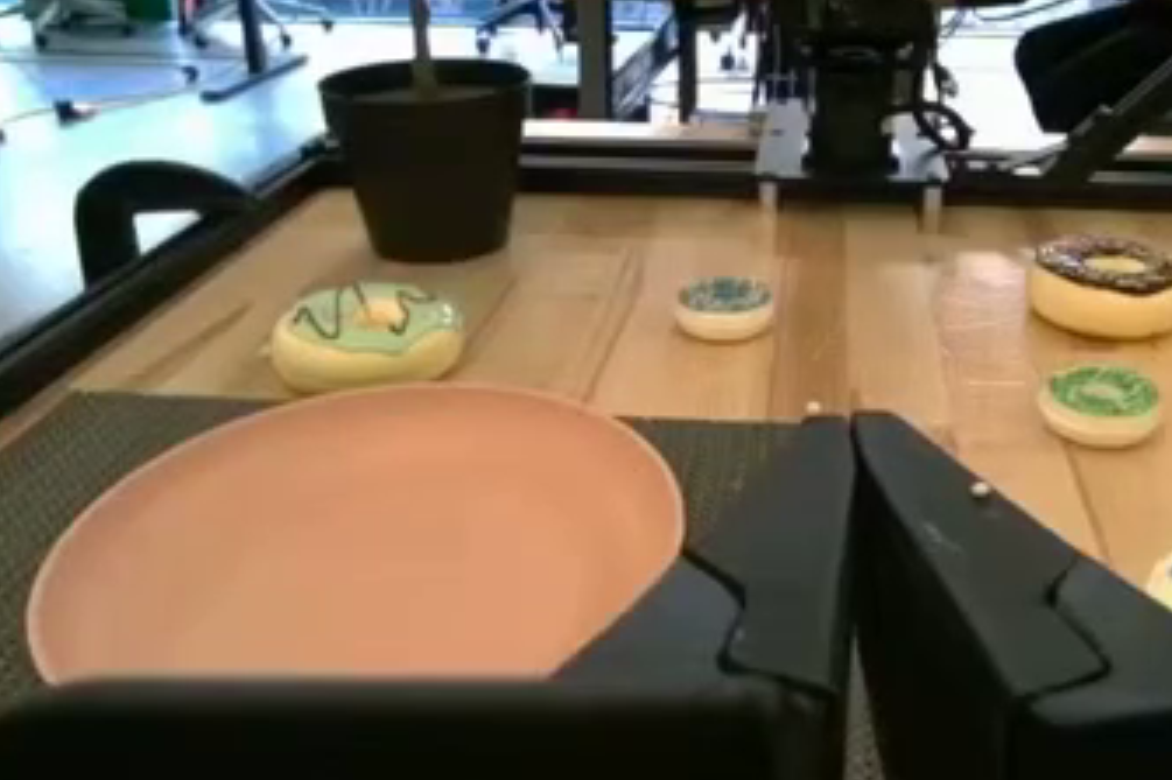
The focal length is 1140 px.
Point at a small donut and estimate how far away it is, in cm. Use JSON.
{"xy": [1107, 292], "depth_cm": 54.6}
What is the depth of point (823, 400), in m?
0.50
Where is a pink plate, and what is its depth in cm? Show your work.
Location: (414, 529)
Edge pixels: (63, 534), (679, 529)
Size in pixels = √((679 - 63)² + (534 - 529)²) = 616 px
Actual size ≈ 19.2 cm
Depth = focal length · actual size / size in pixels = 1140 · 19.2 / 616 = 35.5 cm
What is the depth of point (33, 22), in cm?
451.9
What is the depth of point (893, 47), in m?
0.71
